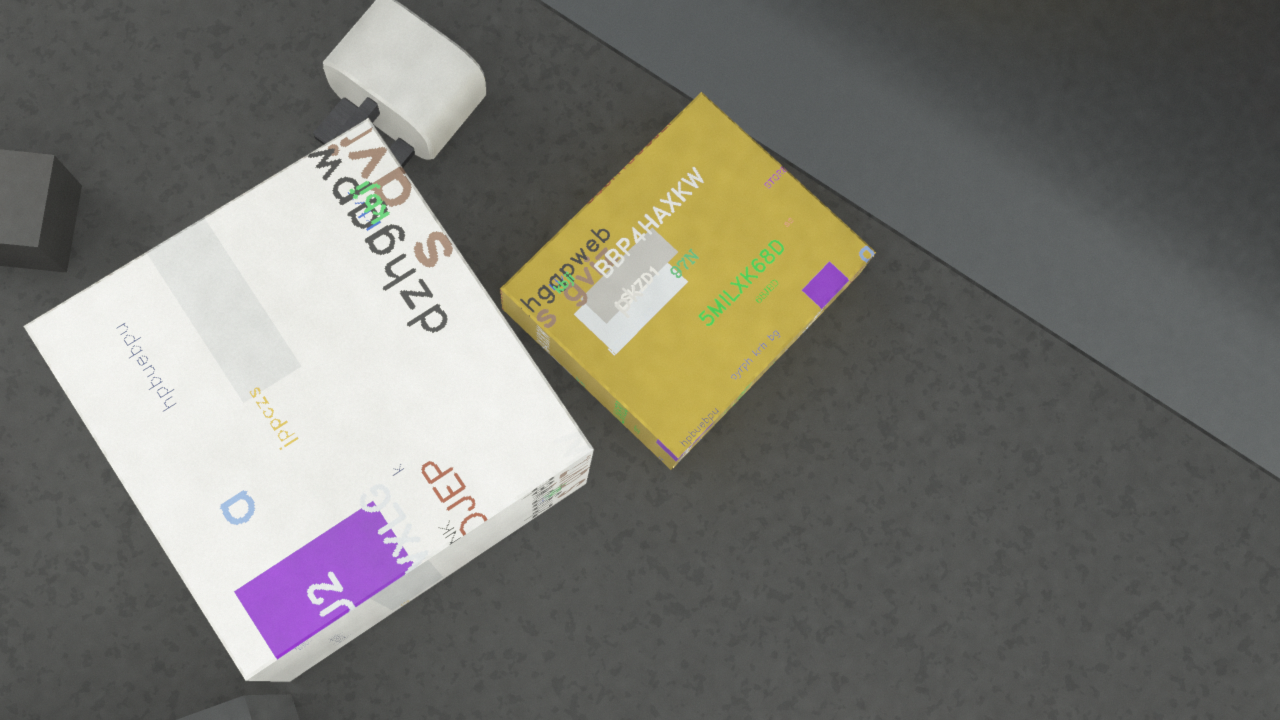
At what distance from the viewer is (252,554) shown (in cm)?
39.6

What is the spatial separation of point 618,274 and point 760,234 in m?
0.045

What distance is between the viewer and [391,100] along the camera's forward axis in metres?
0.465

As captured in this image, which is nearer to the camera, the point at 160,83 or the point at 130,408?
the point at 130,408

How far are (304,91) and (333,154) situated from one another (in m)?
0.088

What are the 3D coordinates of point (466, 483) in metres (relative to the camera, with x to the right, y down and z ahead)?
(-0.045, 0.032, 0.404)

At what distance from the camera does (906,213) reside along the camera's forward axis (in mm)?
585

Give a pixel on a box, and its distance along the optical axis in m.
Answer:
[313, 405], 0.405 m

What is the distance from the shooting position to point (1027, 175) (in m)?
0.502

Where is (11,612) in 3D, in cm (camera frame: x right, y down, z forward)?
(-18.6, 7.5, 45.9)

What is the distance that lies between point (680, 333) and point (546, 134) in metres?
0.087

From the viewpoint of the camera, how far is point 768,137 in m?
0.600

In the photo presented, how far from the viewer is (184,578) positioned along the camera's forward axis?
39.4cm

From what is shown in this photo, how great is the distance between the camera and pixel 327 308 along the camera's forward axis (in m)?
0.411

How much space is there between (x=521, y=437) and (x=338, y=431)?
0.157ft

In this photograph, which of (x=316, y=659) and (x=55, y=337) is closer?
(x=55, y=337)

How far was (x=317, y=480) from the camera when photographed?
1.317ft

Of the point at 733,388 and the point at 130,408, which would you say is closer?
the point at 130,408
